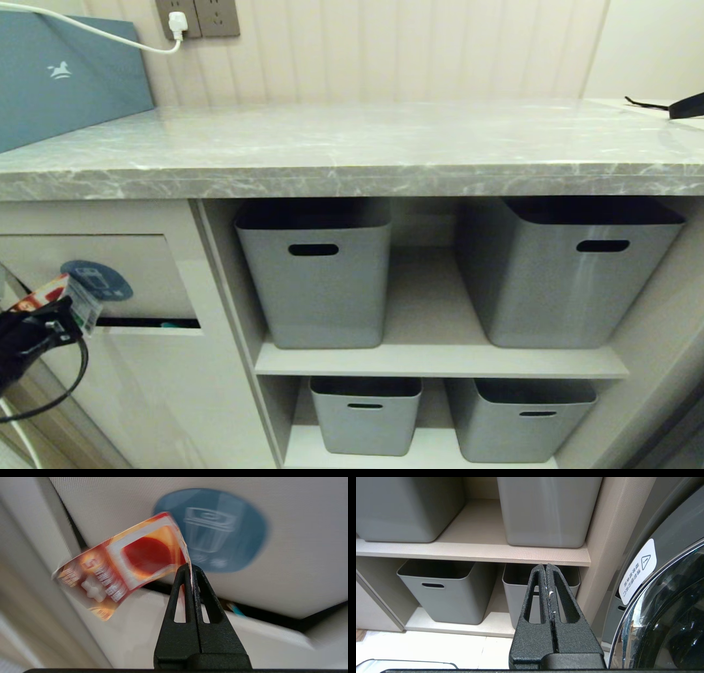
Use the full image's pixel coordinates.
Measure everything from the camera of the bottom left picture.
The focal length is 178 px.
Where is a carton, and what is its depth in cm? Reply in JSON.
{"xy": [122, 564], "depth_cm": 17.1}
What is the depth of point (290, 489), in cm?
10.8
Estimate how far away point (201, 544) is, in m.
0.152
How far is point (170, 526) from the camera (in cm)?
14.3
